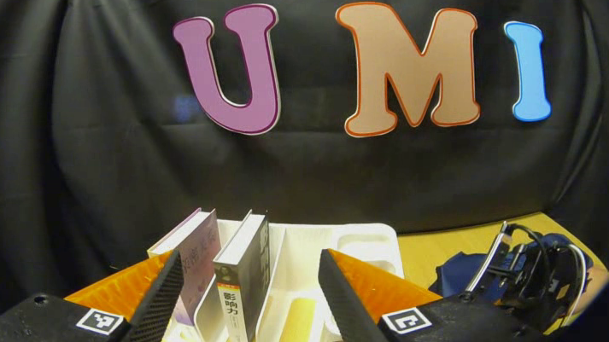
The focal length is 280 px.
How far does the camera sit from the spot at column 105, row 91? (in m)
Roughly 0.547 m.
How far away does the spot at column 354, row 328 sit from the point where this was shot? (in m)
It's about 0.088 m away.
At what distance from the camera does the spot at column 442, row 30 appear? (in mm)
Estimated at 478 mm.
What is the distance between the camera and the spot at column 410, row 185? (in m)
Close to 0.650 m.
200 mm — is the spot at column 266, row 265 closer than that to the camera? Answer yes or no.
no
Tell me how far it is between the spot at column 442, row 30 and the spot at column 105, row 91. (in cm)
85.2 cm or so.
